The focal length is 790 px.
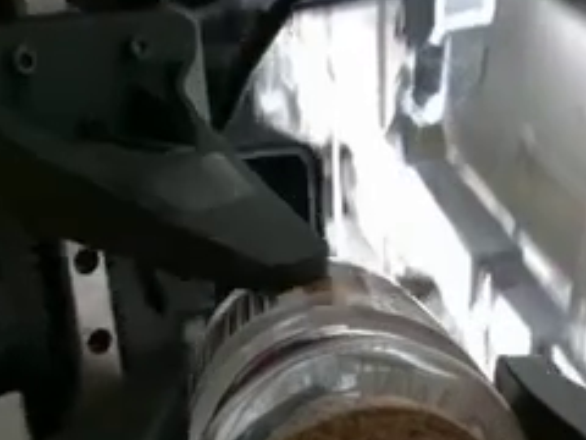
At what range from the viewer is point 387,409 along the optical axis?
0.081 meters

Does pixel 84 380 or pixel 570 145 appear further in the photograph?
pixel 570 145

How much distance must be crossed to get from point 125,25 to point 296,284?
75 millimetres

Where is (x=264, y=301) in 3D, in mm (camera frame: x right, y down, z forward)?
(-4, 11, 108)

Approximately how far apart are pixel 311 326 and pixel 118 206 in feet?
0.140

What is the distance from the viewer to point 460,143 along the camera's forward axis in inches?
201.30

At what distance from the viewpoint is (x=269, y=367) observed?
3.55 inches

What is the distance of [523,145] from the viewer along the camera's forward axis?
4.407 m

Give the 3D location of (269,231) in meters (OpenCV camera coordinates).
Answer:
(-0.004, 0.002, 0.118)

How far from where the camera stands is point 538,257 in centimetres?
454.2

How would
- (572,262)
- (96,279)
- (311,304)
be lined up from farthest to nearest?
(572,262), (96,279), (311,304)

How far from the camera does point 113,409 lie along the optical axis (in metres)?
0.083

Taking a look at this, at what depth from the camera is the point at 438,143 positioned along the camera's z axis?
192.96 inches

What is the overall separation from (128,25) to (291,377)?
9.6 centimetres

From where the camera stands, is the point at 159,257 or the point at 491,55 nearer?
the point at 159,257

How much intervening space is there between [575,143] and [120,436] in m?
4.139

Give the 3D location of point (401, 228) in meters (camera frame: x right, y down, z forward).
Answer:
(0.649, 0.057, 4.786)

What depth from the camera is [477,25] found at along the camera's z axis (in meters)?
4.347

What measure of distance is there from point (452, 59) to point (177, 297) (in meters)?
4.613

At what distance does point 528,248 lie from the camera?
4580mm

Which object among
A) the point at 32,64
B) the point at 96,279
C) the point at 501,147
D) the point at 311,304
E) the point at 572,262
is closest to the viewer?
the point at 311,304

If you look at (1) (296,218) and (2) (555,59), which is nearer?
(1) (296,218)
